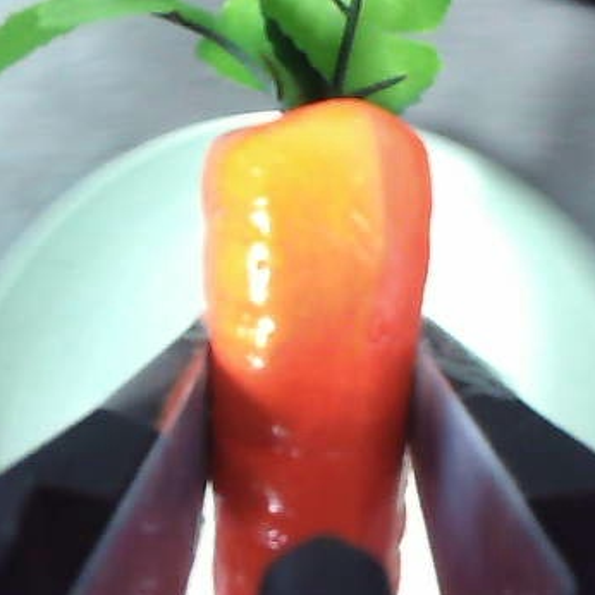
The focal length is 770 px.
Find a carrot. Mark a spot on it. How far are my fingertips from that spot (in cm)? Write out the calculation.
Where the fingertips would meet: pixel (312, 338), depth ≈ 13.4 cm
Carrot: pixel (317, 195), depth ≈ 10.5 cm
Ahead = object depth - fingertip depth = 10.5 - 13.4 = -2.9 cm
Right of the fingertips ≈ 0.1 cm
Down from the fingertips ≈ -2.5 cm
Distance = sqrt(ahead^2 + right^2 + down^2) = sqrt((-2.9)^2 + 0.1^2 + (-2.5)^2) = 3.8 cm
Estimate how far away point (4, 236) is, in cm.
27.5
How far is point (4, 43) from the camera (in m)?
0.113
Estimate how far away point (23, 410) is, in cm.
24.7
